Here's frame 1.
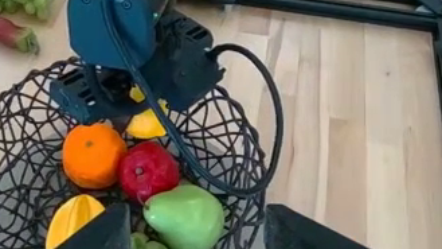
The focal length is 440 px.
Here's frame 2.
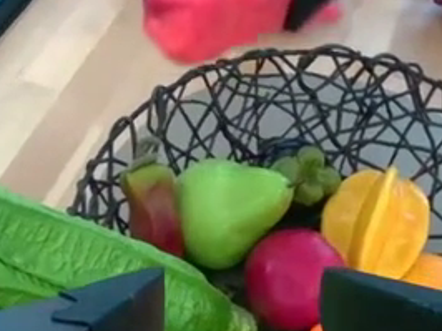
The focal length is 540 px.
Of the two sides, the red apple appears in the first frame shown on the left.
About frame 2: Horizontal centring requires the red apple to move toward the left.
